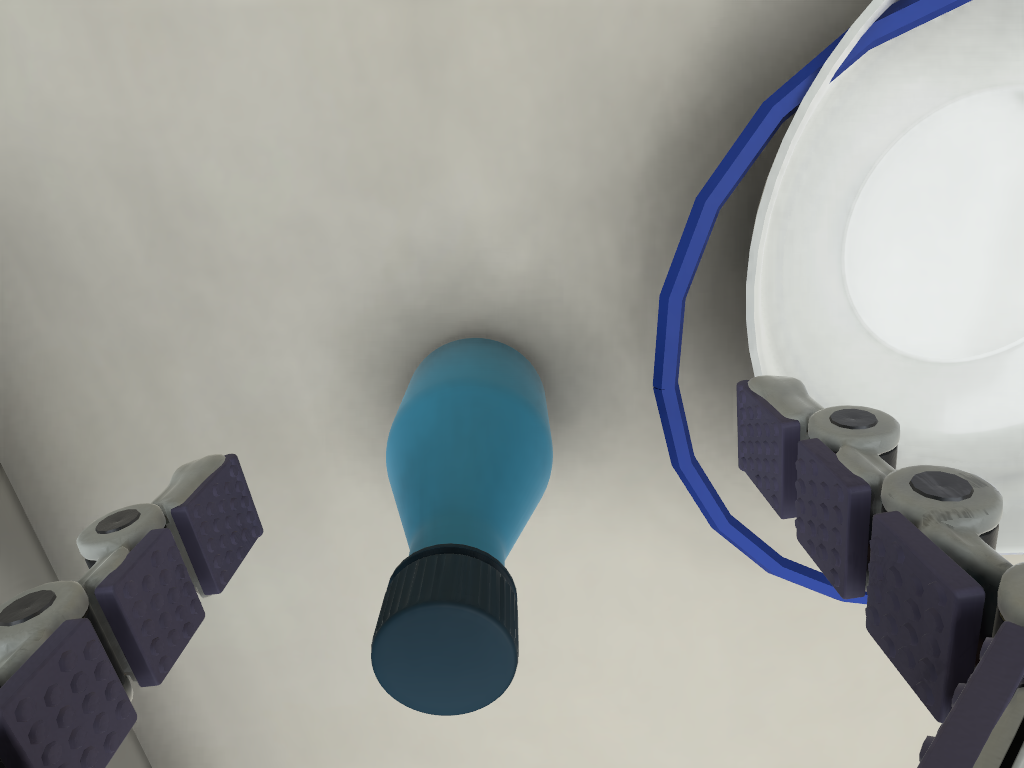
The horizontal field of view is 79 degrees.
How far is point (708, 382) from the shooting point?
25.4 centimetres

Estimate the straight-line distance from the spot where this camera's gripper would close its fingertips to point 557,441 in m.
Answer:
0.118

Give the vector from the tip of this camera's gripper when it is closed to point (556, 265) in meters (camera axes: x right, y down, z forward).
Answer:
(0.022, -0.063, 0.089)

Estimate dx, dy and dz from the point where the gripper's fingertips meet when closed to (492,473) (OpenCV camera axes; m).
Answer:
(0.000, 0.007, 0.021)

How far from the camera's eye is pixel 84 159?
223 mm

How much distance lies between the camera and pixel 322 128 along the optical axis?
8.66 inches

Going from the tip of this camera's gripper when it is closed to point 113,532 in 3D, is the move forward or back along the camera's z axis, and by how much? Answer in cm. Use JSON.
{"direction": "back", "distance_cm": 3.0}

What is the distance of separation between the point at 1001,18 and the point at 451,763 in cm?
38.9

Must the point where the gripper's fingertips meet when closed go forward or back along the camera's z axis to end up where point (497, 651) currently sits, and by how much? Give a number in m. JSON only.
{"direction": "back", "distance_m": 0.024}

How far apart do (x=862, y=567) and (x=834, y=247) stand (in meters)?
0.159

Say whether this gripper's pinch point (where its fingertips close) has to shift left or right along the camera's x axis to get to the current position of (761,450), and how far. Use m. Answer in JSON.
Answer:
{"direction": "right", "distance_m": 0.058}

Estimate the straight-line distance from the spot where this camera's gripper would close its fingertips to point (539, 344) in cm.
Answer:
10.6

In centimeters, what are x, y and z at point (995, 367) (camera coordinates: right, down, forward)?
(18.8, -0.6, 24.3)

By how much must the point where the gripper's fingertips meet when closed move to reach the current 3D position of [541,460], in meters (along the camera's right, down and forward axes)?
(0.014, 0.006, 0.045)

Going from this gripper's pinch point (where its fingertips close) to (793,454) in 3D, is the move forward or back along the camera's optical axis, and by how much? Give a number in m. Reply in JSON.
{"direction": "back", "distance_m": 0.027}

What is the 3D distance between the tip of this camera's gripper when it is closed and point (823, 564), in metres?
0.073

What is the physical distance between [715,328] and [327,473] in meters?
0.172

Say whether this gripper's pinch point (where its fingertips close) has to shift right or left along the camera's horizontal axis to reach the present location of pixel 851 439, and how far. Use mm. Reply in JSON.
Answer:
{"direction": "right", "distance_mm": 65}

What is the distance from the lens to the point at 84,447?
0.864ft

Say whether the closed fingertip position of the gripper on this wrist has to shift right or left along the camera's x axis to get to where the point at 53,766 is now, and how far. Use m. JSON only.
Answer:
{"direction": "left", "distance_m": 0.059}
